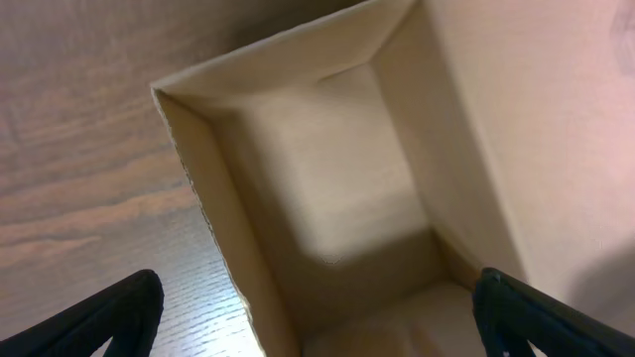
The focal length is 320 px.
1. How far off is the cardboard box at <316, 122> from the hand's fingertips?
0.172 metres
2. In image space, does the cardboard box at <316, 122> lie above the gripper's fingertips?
yes
